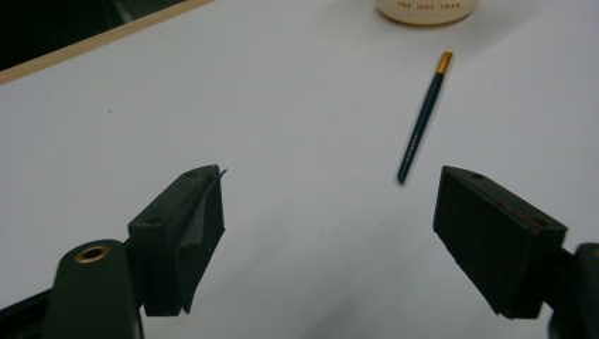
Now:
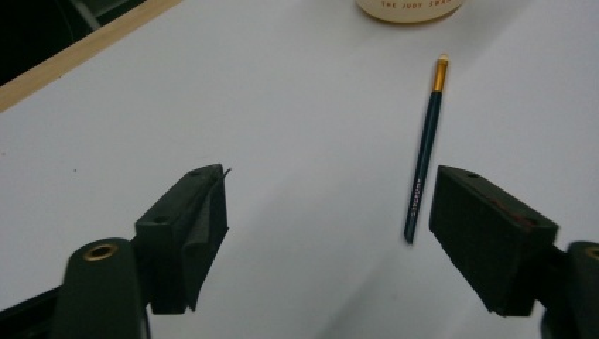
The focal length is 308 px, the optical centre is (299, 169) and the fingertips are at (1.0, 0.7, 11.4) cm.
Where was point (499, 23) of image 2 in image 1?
[503, 29]
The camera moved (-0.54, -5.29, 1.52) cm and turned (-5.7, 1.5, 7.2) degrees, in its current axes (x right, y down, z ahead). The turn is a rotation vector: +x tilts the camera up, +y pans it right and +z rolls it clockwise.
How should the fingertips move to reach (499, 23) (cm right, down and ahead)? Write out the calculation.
Same point in image 1: (503, 29)
Lens distortion: small
Without the rotation = (503, 29) rotated by (5.7, -1.5, -7.2) degrees = (481, -33)
Disparity in y = -33 - 23 = -56 px
Pixels from centre = -33 - 169 = -202 px
Depth = (focal length * move down - pixels from centre * move ahead) / disparity = (308 * (-5.29) - (-202) * 1.52) / (-56) = (-1629.32 - (-307.04)) / (-56) = -1322.28 / (-56) = 23.6 cm
Right of the camera ≈ 15.5 cm
Down from the camera ≈ -11.4 cm
From the fingertips = (right, down, depth) - fingertips = (15.5, -11.4, 23.6) - (1.0, 0.7, 11.4) = (14.5, -12.1, 12.2) cm
Would the fingertips close on that exact spot? no
